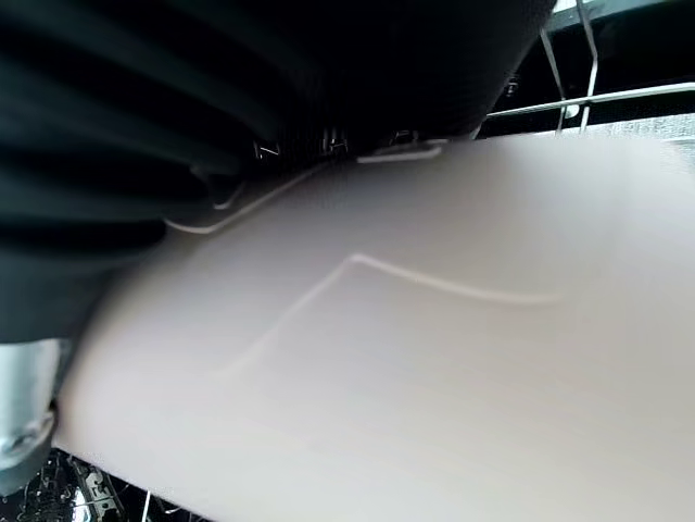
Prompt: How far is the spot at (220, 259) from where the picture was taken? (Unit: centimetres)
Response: Approximately 6.1 cm.

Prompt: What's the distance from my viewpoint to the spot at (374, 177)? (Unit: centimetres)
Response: It's roughly 5.5 cm from the lens.

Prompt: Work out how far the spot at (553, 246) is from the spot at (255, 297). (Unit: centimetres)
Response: Close to 4.4 cm.

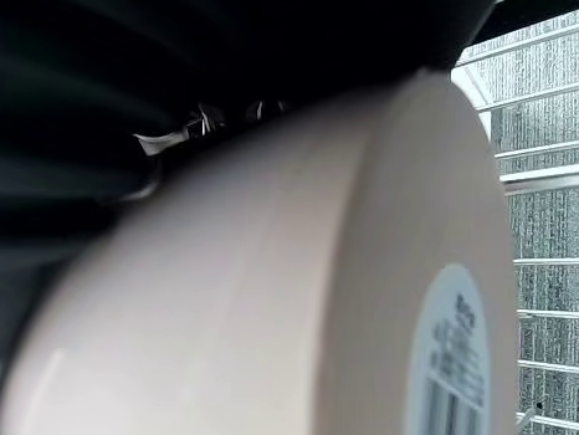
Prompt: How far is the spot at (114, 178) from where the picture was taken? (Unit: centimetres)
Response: Approximately 6.0 cm.

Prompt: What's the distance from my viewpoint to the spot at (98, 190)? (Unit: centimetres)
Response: It's roughly 5.9 cm from the lens.

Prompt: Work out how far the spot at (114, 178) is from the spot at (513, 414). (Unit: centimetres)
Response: Close to 9.6 cm.

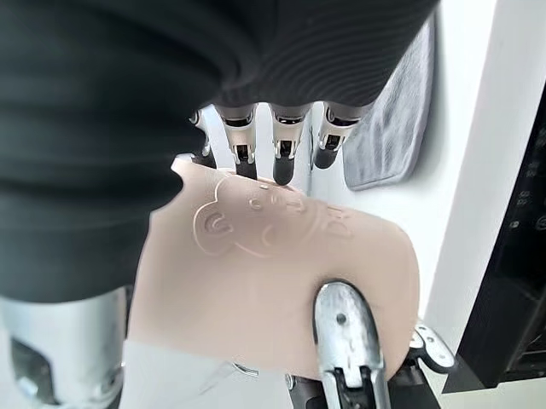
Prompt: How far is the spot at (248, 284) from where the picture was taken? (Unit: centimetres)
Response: Approximately 11.1 cm.

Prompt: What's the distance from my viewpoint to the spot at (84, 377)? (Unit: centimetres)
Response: It's roughly 6.3 cm from the lens.

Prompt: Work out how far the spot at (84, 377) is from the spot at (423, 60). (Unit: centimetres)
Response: Close to 25.8 cm.

